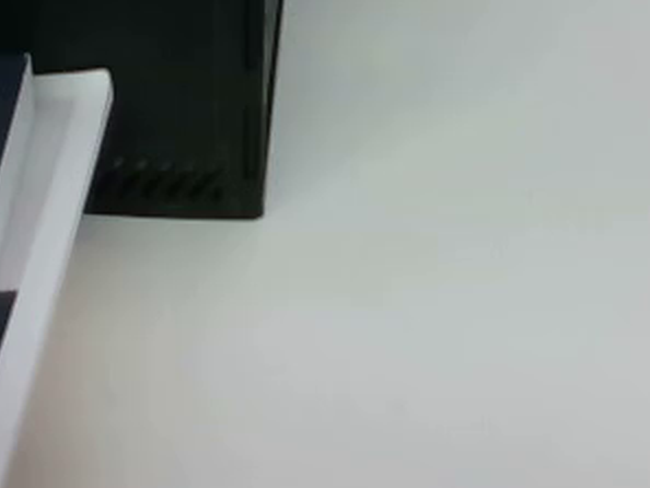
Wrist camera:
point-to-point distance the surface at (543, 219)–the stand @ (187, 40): 12cm
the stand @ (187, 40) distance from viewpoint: 34cm
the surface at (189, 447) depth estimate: 32cm
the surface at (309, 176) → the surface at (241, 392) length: 9cm
